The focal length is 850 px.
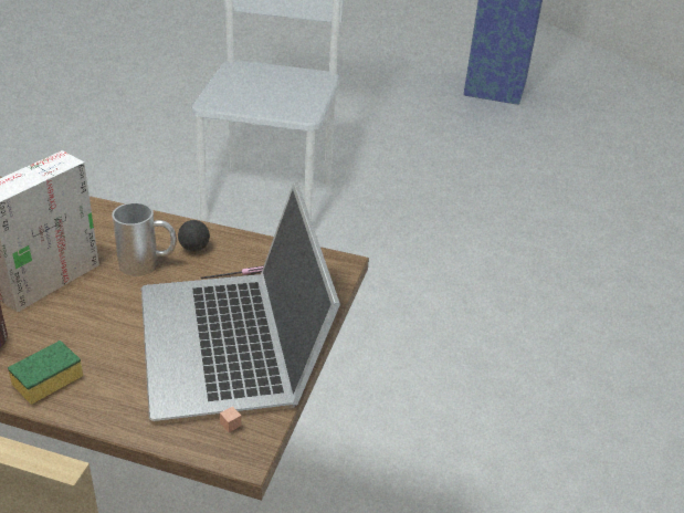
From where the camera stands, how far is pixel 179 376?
49.41 inches

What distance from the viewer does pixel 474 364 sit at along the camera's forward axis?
2.566 metres

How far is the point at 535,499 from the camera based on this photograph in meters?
2.179

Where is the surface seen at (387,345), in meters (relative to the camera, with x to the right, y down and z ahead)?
(0.138, 0.272, 2.611)

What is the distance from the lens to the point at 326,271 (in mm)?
1185

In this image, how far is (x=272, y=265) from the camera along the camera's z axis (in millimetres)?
1409

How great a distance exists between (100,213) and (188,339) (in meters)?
0.417

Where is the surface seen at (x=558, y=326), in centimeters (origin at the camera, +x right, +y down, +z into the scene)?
(68.4, 22.2, 272.9)

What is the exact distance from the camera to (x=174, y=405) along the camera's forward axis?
3.965ft

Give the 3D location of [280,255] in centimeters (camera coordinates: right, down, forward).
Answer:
(-10.0, -0.1, 137.7)

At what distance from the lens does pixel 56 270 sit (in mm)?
1400

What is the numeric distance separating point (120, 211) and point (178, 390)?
1.217ft

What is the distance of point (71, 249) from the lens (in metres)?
1.407

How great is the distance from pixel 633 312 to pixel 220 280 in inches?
70.54

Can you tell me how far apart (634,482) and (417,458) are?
1.850 feet

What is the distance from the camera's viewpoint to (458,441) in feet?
7.602
